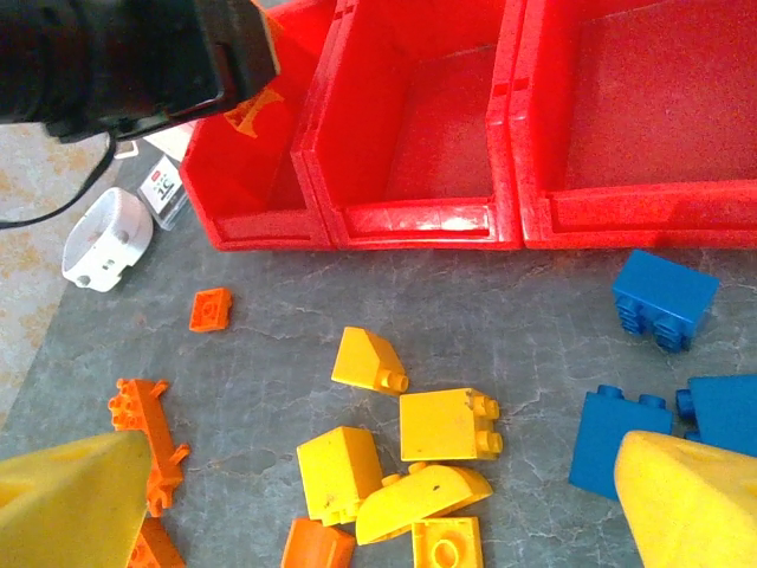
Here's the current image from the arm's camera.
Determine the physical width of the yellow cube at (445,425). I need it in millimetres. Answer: Best guess: 31 millimetres.
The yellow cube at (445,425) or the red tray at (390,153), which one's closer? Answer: The yellow cube.
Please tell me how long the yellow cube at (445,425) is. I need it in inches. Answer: Best guess, 1.8 inches.
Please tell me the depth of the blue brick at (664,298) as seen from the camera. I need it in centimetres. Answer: Depth: 17.7 centimetres.
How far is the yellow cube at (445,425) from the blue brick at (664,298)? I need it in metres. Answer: Approximately 0.109 metres.
